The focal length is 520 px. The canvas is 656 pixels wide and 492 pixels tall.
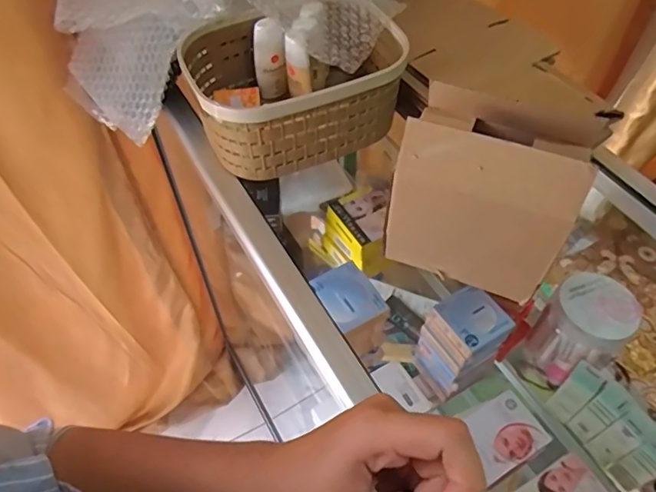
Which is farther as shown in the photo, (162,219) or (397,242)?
(162,219)

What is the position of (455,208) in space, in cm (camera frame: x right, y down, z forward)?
(9.9, -2.9, 40.6)

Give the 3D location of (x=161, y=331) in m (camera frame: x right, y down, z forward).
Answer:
(-0.383, 0.197, 1.204)

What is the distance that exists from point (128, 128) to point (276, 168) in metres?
0.183

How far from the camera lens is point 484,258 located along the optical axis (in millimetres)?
433

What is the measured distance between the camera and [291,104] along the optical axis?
18.62 inches

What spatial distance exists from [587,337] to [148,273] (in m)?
0.810

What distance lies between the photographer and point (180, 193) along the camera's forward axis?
102.8 cm

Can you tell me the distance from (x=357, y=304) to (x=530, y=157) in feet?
0.942

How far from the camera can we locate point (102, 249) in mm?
917

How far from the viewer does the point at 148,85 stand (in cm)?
55.8

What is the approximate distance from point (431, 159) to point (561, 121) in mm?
101

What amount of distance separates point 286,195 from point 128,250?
1.170 ft

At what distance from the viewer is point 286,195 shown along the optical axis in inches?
31.88

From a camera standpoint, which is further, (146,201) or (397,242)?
(146,201)

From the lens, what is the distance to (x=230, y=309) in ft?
4.433

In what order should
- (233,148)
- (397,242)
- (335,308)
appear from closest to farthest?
1. (397,242)
2. (233,148)
3. (335,308)

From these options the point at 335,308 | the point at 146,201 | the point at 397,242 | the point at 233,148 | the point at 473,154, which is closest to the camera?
the point at 473,154

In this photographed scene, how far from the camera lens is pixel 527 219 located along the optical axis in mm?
384

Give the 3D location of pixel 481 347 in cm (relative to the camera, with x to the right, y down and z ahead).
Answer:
(15.9, 10.6, 54.4)

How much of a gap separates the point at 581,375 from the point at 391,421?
406 millimetres

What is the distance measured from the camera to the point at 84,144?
0.776 m

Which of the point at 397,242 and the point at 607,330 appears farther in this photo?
the point at 607,330
